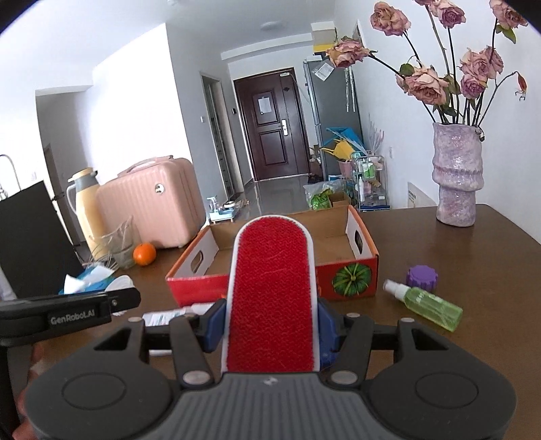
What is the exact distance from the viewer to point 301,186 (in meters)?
4.05

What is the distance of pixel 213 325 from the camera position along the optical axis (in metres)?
0.10

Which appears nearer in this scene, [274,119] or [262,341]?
[262,341]

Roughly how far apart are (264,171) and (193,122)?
227.4cm

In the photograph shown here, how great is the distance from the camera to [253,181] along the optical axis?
4.94m

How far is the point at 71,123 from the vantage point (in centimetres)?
264.0

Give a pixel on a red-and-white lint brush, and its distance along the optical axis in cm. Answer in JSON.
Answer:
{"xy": [272, 294], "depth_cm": 13.3}

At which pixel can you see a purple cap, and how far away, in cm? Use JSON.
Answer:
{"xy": [422, 276], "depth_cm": 34.5}

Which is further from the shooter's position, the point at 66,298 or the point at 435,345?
the point at 66,298

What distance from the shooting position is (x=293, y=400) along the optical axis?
0.158 feet

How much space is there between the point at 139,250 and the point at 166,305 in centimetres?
23.8

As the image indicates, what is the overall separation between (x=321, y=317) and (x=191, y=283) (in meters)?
0.30

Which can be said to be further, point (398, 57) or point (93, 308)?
point (398, 57)

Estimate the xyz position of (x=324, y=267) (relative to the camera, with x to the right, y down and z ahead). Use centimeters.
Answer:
(7.1, 3.0, 33.8)

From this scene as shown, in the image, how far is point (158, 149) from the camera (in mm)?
2703

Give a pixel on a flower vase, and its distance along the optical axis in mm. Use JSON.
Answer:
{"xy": [456, 176], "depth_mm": 430}

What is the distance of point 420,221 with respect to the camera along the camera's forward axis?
0.55 meters

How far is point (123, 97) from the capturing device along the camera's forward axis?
95.41 inches

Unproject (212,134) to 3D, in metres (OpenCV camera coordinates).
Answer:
(-0.856, -1.609, 3.350)

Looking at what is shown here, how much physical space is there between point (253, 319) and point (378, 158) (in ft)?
6.78

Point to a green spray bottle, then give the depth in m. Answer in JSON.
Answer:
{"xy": [426, 306], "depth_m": 0.282}
